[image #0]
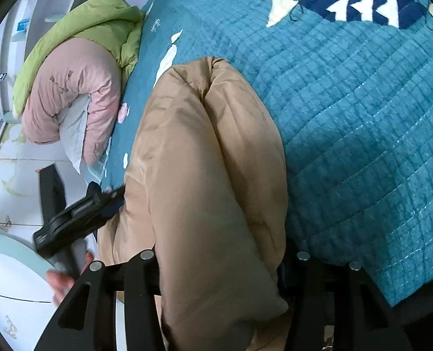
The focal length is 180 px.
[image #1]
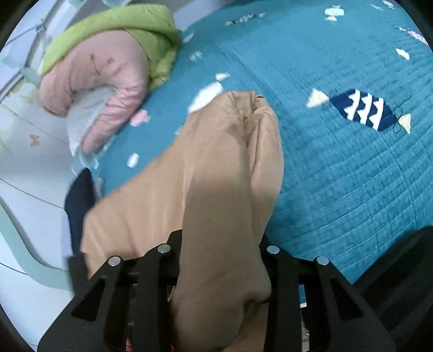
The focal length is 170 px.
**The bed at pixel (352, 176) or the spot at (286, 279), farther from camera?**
bed at pixel (352, 176)

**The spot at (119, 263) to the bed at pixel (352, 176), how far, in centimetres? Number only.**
21.9

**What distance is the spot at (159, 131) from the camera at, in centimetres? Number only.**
37.8

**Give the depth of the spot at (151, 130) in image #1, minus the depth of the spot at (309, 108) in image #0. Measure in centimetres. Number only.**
31.0

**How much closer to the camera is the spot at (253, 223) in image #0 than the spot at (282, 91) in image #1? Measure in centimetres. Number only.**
13.7

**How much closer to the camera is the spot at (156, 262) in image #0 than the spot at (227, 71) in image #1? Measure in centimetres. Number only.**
24.0

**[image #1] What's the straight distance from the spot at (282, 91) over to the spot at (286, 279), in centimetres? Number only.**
25.6

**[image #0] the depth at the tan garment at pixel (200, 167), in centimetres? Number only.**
8.3

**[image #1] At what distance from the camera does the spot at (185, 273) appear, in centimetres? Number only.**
6.5

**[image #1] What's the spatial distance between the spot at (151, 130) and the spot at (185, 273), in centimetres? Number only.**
40.6

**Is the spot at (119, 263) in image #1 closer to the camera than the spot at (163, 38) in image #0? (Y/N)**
Y.

